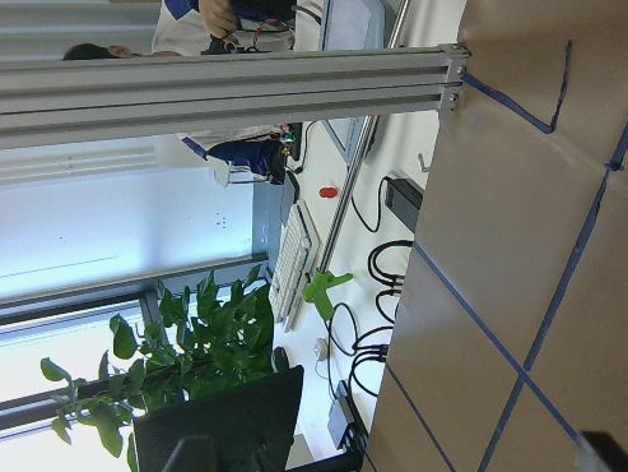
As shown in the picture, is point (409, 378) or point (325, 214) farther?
point (325, 214)

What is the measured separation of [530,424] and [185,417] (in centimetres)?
64.1

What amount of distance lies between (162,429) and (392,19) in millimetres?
775

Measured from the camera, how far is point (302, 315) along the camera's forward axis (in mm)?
1501

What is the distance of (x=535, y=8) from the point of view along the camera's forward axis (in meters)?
0.511

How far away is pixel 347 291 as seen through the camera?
1.208 m

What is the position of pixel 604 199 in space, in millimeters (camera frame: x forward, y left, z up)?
(475, -239, 30)

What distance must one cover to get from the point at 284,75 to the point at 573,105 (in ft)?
0.834

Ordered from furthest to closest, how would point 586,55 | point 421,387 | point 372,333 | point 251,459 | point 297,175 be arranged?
point 297,175 > point 251,459 > point 372,333 > point 421,387 > point 586,55

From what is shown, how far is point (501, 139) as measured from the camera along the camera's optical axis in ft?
1.905

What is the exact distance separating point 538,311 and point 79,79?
1.513 ft

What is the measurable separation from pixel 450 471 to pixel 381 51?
554mm

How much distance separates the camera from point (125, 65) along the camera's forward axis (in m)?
0.491

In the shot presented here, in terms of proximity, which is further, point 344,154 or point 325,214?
point 325,214

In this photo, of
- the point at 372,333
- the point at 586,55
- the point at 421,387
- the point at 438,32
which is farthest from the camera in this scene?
the point at 372,333

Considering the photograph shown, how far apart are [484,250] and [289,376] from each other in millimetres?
570

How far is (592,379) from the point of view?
520 mm

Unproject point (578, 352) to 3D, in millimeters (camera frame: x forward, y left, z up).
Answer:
(529, -242, -107)

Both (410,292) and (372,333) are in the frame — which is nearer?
(410,292)

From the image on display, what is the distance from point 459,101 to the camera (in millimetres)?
630

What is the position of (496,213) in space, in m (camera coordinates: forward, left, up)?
(0.609, -0.190, 0.023)

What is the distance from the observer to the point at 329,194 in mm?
1172

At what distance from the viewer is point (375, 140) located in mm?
992
